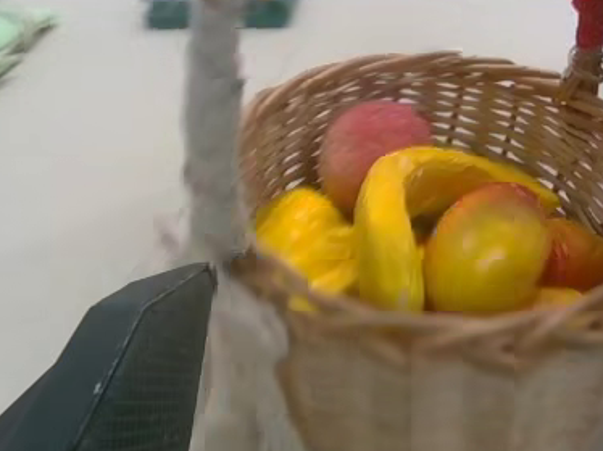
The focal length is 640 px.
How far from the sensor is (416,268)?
234 mm

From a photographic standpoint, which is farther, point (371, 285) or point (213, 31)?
point (371, 285)

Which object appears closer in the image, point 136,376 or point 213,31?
point 136,376

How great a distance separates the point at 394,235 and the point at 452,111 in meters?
0.123

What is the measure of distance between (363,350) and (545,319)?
5.2cm

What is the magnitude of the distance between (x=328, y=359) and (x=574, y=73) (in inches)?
6.96

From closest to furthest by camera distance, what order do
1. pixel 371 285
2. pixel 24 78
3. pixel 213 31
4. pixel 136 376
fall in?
1. pixel 136 376
2. pixel 213 31
3. pixel 371 285
4. pixel 24 78

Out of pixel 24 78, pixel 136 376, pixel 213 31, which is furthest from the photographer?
pixel 24 78

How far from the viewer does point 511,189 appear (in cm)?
25.3

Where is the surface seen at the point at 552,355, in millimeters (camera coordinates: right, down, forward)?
(73, 38, 178)

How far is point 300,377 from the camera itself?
20.2 cm

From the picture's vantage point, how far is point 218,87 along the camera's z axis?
16.6 centimetres

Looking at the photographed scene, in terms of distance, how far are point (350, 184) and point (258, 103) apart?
0.190 ft

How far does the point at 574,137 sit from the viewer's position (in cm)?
29.4

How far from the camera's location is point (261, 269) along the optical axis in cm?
19.6

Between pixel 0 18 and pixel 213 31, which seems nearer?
pixel 213 31

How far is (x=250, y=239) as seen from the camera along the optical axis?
20.2 centimetres

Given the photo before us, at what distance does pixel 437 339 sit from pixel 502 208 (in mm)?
88

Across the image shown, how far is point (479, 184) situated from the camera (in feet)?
0.945

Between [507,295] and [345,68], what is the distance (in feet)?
0.471

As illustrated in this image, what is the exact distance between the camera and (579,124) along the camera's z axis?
11.28 inches

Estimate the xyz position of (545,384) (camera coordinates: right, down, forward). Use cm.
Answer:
(7.4, 4.8, 18.5)

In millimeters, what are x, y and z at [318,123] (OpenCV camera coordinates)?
(9, -52, 323)
